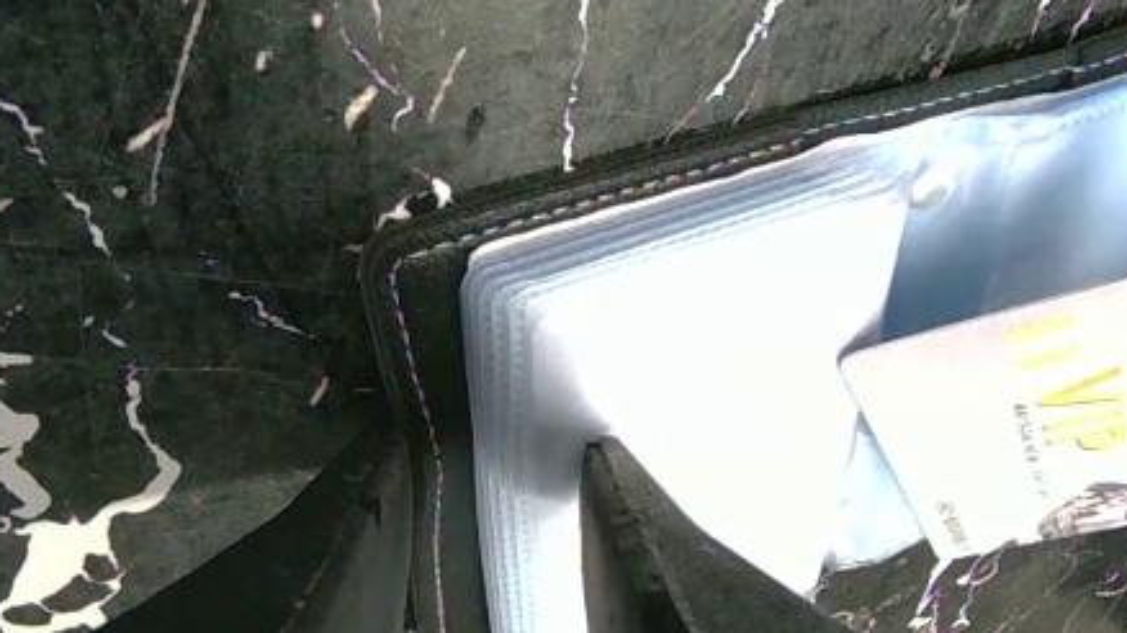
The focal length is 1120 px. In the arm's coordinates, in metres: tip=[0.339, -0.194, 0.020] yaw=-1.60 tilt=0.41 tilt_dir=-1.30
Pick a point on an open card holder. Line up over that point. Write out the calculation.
Open card holder: pixel (415, 310)
Going straight down, the gripper lands at: (489, 451)
Gap right in the image ~ -0.008 m
Gap up in the image ~ 0.025 m
Image right, in the arm's axes = (cos(yaw), sin(yaw)) = (cos(-1.60), sin(-1.60)) = (-0.029, -1.000)
Image up, in the arm's axes = (-sin(yaw), cos(yaw)) = (1.000, -0.029)
Move = gap right * image right + gap up * image up = -0.008 * (-0.029, -1.000) + 0.025 * (1.000, -0.029) = (0.025, 0.007) m
New position = tip + move = (0.339, -0.194) + (0.025, 0.007) = (0.364, -0.187) m
Distance to move = sqrt(0.025**2 + 0.007**2) = 0.026 m
Lined up before moving (within 0.02 m)? 0.026 >= 0.02, so no
